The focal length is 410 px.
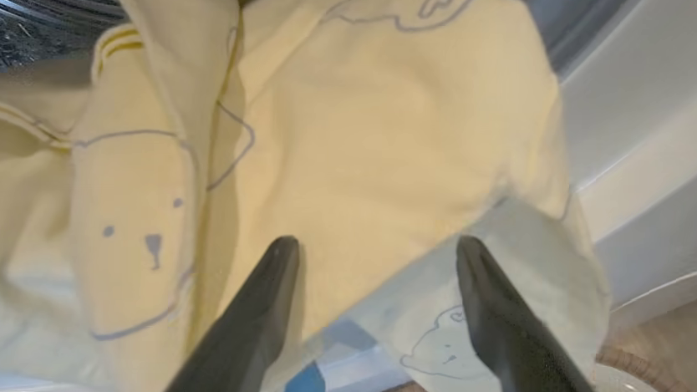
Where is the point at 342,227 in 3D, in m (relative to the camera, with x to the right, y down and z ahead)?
(-0.001, 0.008, 0.103)

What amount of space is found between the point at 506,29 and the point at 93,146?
0.119m

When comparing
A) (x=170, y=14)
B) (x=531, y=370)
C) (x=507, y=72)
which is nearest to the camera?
(x=531, y=370)

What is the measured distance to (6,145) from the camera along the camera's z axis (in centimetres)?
14.0

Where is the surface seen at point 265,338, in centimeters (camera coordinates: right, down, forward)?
(-1.5, 2.7, 7.8)

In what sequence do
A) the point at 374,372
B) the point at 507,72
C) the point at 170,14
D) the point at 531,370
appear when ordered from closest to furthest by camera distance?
the point at 531,370 < the point at 507,72 < the point at 170,14 < the point at 374,372

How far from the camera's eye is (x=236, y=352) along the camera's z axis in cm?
7.1

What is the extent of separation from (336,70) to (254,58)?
40mm

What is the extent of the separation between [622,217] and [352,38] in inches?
4.91

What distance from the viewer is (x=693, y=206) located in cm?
15.1

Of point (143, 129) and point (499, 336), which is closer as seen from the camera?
point (499, 336)

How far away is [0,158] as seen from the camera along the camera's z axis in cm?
13.7

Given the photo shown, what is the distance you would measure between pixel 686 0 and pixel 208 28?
0.471 ft

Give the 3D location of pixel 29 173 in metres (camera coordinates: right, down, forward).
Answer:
(-0.103, -0.007, 0.137)

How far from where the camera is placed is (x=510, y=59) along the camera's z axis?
9.3cm

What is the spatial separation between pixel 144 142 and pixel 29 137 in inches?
2.10

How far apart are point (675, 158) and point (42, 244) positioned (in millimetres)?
213

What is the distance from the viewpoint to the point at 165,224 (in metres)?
0.114

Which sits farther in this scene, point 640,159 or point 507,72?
point 640,159

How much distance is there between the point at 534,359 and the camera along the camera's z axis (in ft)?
0.218

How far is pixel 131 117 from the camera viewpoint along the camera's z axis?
12.5 cm

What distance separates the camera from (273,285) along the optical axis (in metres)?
0.086

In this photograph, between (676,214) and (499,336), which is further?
(676,214)
